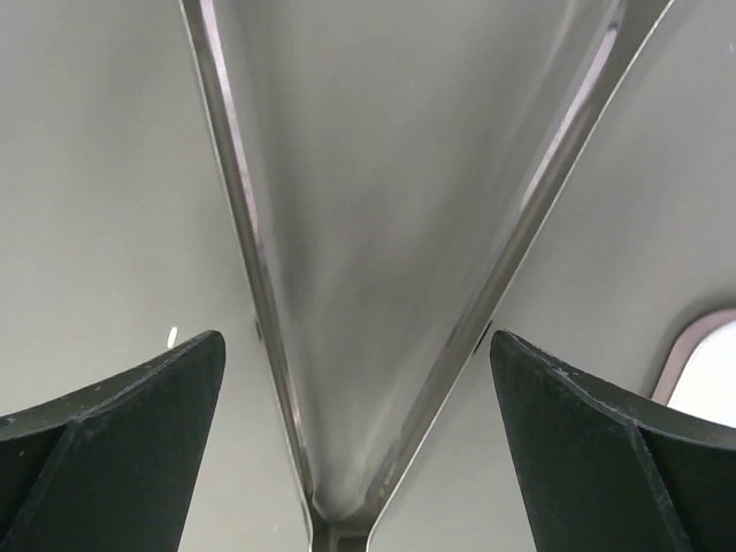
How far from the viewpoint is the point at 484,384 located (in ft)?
0.57

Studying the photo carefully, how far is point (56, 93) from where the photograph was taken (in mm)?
141

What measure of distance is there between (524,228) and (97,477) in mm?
138

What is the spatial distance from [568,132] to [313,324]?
0.11 meters

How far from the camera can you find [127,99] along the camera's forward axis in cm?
14.1

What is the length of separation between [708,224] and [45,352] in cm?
24.7

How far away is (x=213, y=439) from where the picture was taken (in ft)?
0.60

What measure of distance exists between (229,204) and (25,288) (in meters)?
0.08

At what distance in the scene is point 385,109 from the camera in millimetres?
143

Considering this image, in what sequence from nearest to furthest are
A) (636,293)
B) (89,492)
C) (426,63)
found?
1. (89,492)
2. (426,63)
3. (636,293)

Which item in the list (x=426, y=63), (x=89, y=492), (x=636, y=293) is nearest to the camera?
(x=89, y=492)

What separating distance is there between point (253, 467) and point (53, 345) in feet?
0.30

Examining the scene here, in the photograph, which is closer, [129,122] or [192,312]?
[129,122]

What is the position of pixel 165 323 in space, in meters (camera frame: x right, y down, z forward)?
(-0.075, 0.016, 0.167)

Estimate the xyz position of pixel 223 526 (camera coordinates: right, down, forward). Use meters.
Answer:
(-0.064, 0.110, 0.199)

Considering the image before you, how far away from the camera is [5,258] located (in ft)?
0.52

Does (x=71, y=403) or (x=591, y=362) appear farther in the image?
(x=591, y=362)

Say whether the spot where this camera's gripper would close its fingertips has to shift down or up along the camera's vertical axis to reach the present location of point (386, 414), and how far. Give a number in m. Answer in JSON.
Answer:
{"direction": "down", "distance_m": 0.034}

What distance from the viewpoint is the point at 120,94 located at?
14.1cm

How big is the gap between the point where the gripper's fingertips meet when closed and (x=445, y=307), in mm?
37

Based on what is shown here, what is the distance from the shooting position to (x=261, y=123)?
14.4 cm

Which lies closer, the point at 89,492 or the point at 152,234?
the point at 89,492

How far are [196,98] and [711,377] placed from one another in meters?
0.21

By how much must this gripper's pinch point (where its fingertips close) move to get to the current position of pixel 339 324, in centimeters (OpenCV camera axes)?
(-0.7, -0.4, 1.8)

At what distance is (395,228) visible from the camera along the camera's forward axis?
155mm

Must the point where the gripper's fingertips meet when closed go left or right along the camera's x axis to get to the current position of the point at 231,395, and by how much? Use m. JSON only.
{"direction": "left", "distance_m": 0.050}

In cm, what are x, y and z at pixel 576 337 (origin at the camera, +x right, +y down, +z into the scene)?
(7.9, 2.2, 16.9)
